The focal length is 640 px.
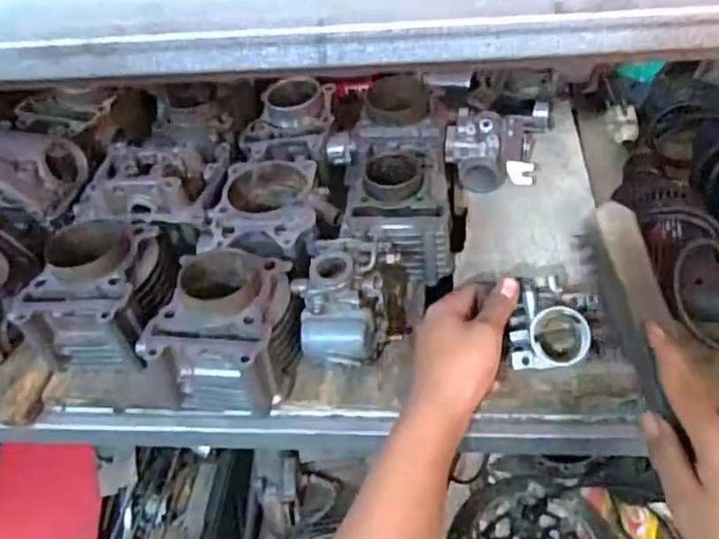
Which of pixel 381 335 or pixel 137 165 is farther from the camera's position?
pixel 137 165

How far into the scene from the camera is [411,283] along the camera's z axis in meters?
0.619

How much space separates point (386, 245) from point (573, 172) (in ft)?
0.820

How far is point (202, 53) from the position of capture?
24.3cm

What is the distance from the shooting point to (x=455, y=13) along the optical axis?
0.224m

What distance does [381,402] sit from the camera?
0.551 m

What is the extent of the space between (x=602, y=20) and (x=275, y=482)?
78.8 cm

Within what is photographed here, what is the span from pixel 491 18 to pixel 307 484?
77.8cm

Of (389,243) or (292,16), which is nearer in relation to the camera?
(292,16)

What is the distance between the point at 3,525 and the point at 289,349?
2.403 ft

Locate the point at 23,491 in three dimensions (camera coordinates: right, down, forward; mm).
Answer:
(-502, 328, 1037)

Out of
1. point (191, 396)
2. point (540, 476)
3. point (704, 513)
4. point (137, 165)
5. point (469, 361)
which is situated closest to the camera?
point (704, 513)

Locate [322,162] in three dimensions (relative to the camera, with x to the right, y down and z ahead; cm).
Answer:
(-3.7, -11.8, 68.3)

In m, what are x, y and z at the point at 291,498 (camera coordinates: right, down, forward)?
(-0.086, 0.296, 0.881)

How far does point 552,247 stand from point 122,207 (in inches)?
16.58

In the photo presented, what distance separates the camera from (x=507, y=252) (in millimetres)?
626

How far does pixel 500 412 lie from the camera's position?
53.2 centimetres

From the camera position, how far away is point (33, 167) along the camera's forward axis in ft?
2.135

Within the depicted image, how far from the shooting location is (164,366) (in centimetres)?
53.1

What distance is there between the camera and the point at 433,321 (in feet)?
1.682

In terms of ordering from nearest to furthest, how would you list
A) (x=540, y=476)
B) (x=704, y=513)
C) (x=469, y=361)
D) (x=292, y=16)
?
(x=292, y=16)
(x=704, y=513)
(x=469, y=361)
(x=540, y=476)

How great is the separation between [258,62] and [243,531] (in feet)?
3.014

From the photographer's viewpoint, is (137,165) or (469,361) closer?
(469,361)
